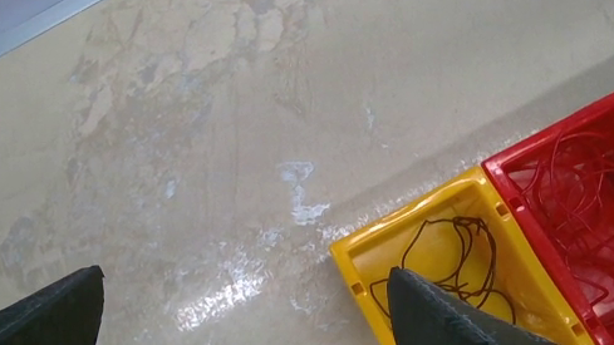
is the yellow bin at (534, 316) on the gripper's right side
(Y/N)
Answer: Y
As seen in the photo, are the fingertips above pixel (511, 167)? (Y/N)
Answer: N.
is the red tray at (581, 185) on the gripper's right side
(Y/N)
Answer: Y
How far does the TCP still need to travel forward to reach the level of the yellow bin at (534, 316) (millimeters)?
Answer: 87 millimeters.
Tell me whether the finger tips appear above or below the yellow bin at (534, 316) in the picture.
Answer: In the picture, the finger tips are above the yellow bin at (534, 316).
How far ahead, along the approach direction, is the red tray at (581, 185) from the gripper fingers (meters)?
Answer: Around 0.188 meters forward.
